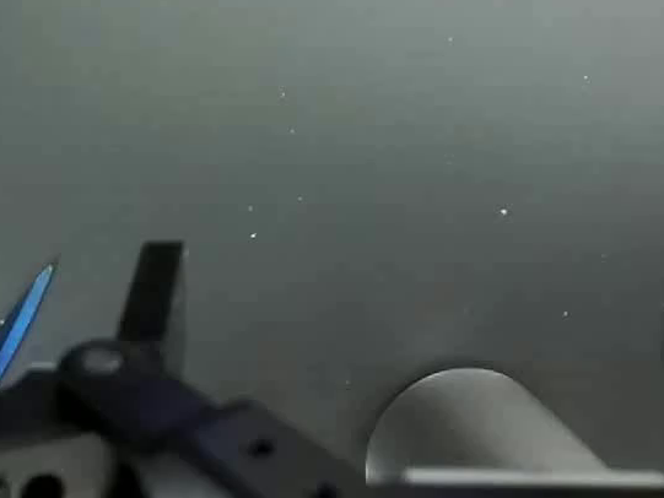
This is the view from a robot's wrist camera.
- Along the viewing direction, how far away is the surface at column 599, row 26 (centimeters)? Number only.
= 43.4
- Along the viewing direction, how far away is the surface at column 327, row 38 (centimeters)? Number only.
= 41.6
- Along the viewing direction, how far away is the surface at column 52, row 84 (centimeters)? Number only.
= 40.1
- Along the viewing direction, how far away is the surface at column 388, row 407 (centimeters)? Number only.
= 44.6
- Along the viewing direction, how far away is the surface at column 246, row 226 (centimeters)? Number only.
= 42.5
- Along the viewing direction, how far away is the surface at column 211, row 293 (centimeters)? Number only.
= 42.8
